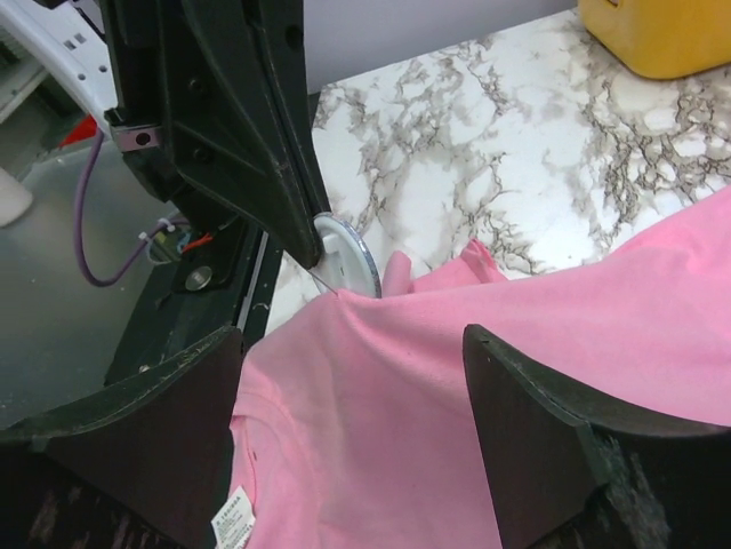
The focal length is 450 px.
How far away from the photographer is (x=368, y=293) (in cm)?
15.1

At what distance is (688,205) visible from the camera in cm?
32.0

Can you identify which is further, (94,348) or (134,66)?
(94,348)

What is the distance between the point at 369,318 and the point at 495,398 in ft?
0.20

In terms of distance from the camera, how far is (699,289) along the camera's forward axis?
0.867 ft

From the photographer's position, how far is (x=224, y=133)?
0.17m

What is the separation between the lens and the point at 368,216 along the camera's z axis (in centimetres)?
43.1

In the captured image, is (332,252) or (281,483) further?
(281,483)

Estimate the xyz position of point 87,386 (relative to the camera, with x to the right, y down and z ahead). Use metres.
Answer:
(-0.262, 0.101, 0.413)

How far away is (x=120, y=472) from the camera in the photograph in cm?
7.6

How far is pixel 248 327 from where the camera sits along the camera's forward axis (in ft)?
1.29

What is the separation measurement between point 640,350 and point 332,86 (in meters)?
0.53

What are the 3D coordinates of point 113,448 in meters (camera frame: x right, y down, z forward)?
(-0.042, 0.029, 0.074)

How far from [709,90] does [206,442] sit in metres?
0.47

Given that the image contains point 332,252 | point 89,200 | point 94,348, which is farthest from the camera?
point 89,200

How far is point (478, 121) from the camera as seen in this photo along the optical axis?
46.4cm

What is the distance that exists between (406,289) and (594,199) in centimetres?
16.6

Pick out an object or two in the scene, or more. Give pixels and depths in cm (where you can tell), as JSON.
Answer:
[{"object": "shirt", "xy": [411, 389]}, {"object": "brooch", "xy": [348, 254], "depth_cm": 15.1}]
